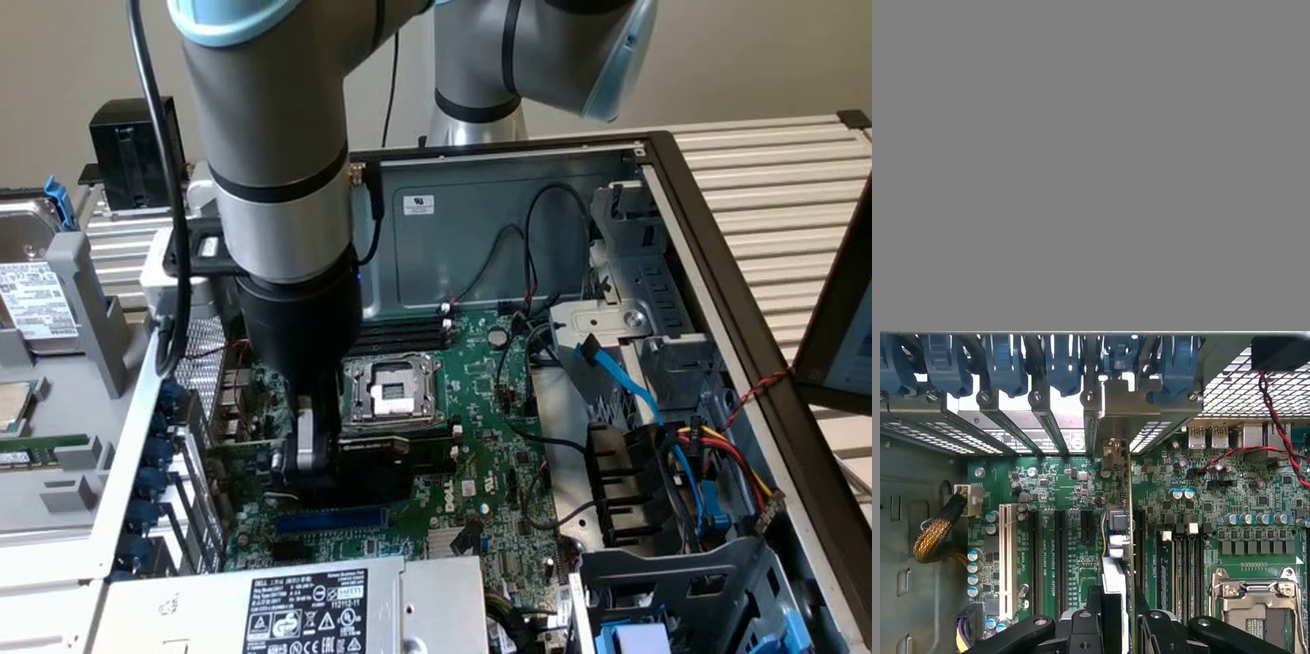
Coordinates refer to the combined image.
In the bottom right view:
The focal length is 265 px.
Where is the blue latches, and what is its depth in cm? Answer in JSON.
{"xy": [1007, 365], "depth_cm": 8.8}
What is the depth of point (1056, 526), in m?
0.21
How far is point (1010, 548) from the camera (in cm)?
19.8
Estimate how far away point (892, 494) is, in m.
0.14
